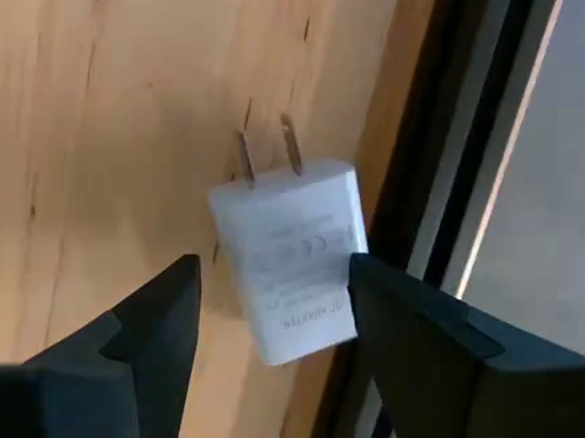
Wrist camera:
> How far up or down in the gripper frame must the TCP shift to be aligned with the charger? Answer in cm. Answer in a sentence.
Offset is 0.3 centimetres up.
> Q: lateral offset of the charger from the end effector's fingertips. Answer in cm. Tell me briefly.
0.3 centimetres to the right or so.
